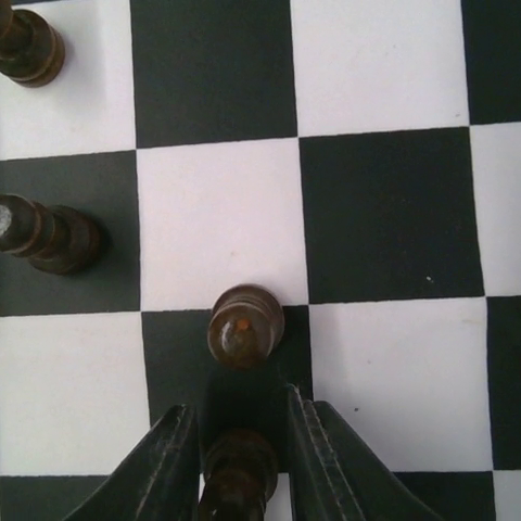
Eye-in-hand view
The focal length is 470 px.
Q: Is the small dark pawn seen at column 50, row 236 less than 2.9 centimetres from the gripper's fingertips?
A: No.
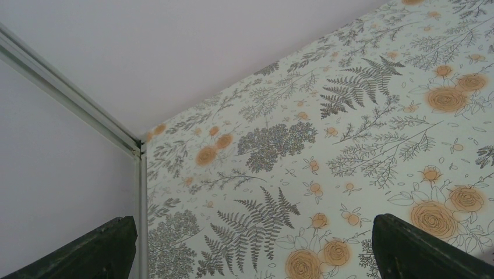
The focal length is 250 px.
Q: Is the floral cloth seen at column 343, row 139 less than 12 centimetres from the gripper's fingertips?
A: No.
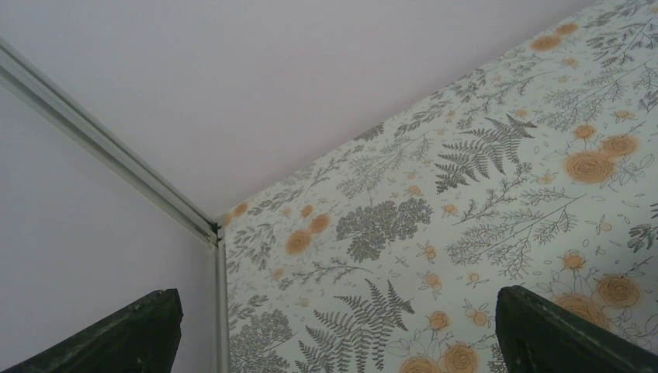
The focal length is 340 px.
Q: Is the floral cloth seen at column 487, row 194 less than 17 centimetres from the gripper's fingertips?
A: No.
